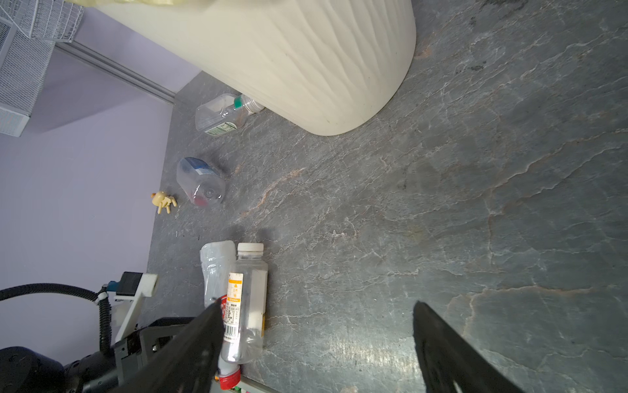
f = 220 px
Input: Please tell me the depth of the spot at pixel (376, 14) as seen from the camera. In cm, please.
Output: Maybe 20 cm.
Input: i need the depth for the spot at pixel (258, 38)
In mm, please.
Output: I'd estimate 167 mm.
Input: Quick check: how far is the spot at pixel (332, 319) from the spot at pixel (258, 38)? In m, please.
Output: Just about 0.29 m.
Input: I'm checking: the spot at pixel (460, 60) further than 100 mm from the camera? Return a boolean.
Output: true
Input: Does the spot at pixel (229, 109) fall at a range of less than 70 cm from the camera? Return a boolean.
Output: true
